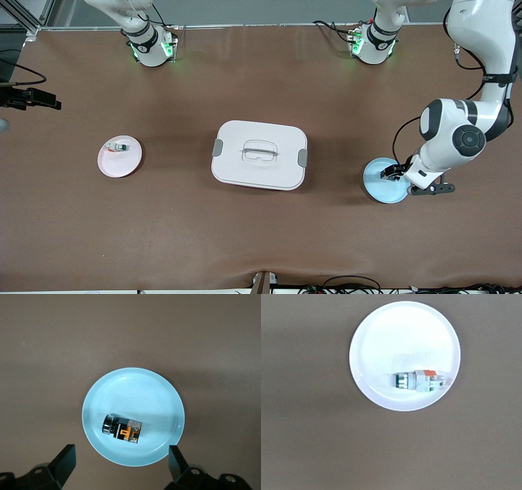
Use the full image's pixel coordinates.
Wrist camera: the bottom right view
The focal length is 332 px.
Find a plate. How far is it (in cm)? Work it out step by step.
Pixel: (405, 334)
Endpoints: (349, 356), (460, 356)
Span in pixels = 460 - 349 = 111 px
Actual span ≈ 18.5 cm
Distance = focal length * actual span / span in pixels = 332 * 18.5 / 111 = 55.3 cm
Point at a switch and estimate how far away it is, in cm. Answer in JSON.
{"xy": [419, 380], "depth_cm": 54.3}
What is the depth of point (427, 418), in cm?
60.6
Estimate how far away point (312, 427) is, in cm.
61.5
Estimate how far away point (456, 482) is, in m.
0.651
